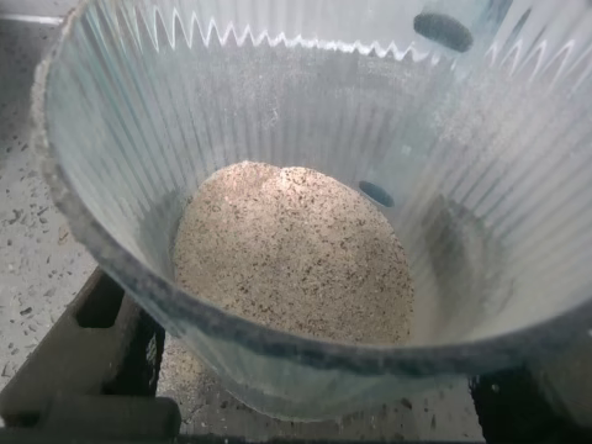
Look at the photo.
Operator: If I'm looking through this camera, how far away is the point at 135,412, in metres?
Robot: Estimated at 0.060 metres.
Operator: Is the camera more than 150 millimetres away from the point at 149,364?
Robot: no
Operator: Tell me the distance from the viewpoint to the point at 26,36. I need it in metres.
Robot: Roughly 0.224 metres.
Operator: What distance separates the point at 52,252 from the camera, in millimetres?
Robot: That's 152 millimetres.
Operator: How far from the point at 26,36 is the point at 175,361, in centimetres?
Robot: Straight line: 21.5 centimetres.
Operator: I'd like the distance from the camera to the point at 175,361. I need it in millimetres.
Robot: About 133 millimetres.
